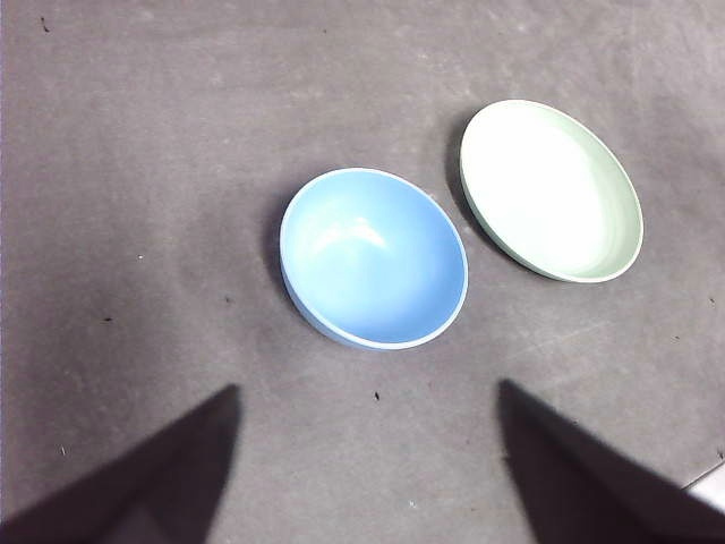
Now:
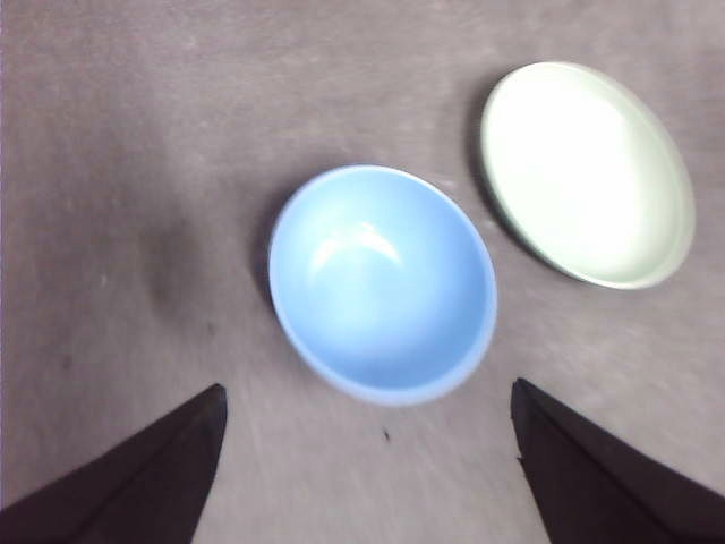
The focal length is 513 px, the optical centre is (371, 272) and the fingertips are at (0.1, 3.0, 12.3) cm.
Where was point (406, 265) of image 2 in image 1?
[393, 254]
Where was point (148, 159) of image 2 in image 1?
[180, 166]
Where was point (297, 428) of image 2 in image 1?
[300, 386]
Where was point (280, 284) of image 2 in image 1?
[289, 255]
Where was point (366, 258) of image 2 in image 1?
[360, 247]
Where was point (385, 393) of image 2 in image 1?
[375, 345]
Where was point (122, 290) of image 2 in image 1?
[156, 266]
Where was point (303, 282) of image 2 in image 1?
[308, 260]
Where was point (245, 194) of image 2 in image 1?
[258, 196]
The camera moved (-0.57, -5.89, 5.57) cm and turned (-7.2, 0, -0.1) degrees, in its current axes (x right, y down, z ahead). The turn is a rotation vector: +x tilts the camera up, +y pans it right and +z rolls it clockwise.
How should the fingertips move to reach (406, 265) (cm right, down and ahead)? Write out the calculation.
Match in image 1: (393, 254)
Lens distortion: small
Corrected for the turn = (393, 254) rotated by (7.2, 0, 0.1) degrees = (393, 189)
Parallax in y = 189 − 265 = -76 px
Pixels from centre = 189 − 272 = -83 px
Depth = (focal length × move down − pixels from centre × move ahead) / parallax = (513 × (-5.89) − (-83) × 5.57) / (-76) = (-3021.57 − (-462.31)) / (-76) = -2559.26 / (-76) = 33.7 cm
Right of the camera = (x − centre x) × depth / focal length = (406 − 371) × 33.7 / 513 = 2.3 cm
Down from the camera = (y − centre y) × depth / focal length = (265 − 272) × 33.7 / 513 = -0.5 cm
From the fingertips = (right, down, depth) − fingertips = (2.3, -0.5, 33.7) − (0.1, 3.0, 12.3) = (2.2, -3.5, 21.4) cm
Between the fingers? no
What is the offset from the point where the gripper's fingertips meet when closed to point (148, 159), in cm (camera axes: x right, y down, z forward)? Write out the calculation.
Match in image 1: (180, 166)
Lens distortion: small
Corrected for the turn = (180, 166) rotated by (7.2, 0, 0.1) degrees = (174, 96)
Parallax in y = 96 − 159 = -63 px
Pixels from centre = 96 − 272 = -176 px
Depth = (focal length × move down − pixels from centre × move ahead) / parallax = (513 × (-5.89) − (-176) × 5.57) / (-63) = (-3021.57 − (-980.32)) / (-63) = -2041.25 / (-63) = 32.4 cm
Right of the camera ≈ -13.9 cm
Down from the camera ≈ -7.1 cm
From the fingertips = (right, down, depth) − fingertips = (-13.9, -7.1, 32.4) − (0.1, 3.0, 12.3) = (-14.0, -10.1, 20.1) cm
Between the fingers? no
